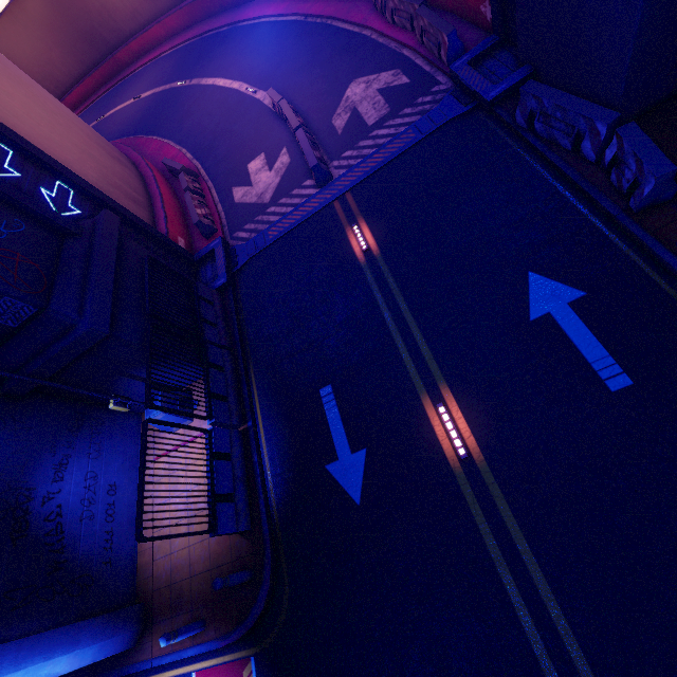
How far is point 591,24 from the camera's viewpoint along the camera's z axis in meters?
6.73

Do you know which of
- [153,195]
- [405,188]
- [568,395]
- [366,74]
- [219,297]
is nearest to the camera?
[568,395]

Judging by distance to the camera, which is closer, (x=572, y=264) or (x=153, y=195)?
(x=572, y=264)

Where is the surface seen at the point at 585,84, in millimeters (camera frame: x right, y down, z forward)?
(5612, -5781, 7691)

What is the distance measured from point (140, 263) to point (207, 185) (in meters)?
7.57

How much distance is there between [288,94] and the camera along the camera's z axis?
52.2 ft

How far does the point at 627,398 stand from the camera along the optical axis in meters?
5.96

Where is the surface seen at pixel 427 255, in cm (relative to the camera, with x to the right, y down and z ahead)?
(238, -221, 900)

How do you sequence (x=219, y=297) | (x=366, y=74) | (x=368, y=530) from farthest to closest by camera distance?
1. (x=366, y=74)
2. (x=219, y=297)
3. (x=368, y=530)

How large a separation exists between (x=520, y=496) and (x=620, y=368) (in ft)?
9.69

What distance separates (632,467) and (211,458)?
8.50 m

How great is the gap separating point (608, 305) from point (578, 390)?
6.03ft

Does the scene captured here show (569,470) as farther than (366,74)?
No

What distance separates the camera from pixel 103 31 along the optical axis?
30.9m

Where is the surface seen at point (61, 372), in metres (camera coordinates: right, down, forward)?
(-7.42, 0.92, 9.09)

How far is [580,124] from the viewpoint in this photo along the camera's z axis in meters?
7.41

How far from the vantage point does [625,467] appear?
5652 mm

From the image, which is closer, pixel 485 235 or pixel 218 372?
pixel 485 235

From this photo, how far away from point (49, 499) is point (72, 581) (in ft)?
6.67

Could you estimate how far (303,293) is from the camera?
35.0 ft

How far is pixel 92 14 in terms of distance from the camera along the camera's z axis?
29672mm

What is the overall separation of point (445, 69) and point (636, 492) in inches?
503

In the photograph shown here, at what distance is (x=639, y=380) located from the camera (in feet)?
19.6
